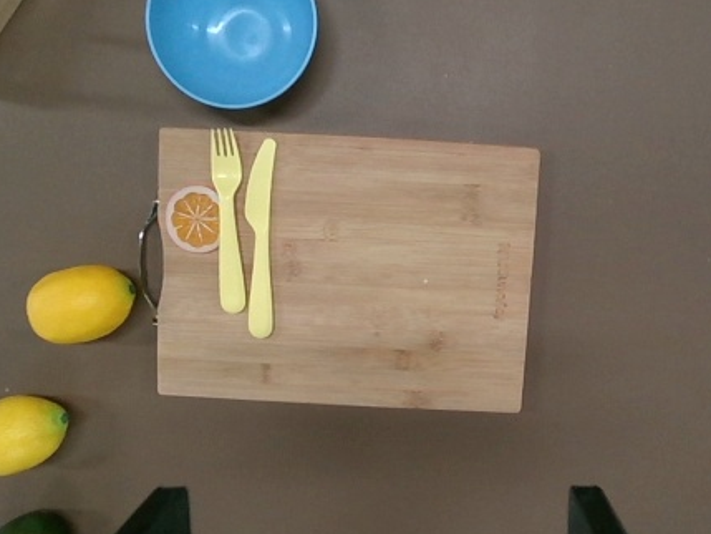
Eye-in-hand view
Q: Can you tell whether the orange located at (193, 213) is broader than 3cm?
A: yes
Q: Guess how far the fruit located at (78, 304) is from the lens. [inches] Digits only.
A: 20.9
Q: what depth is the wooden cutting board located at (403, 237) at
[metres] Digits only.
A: 0.564
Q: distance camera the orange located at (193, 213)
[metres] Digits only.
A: 0.556
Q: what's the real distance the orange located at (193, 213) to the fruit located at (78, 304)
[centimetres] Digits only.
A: 11.9
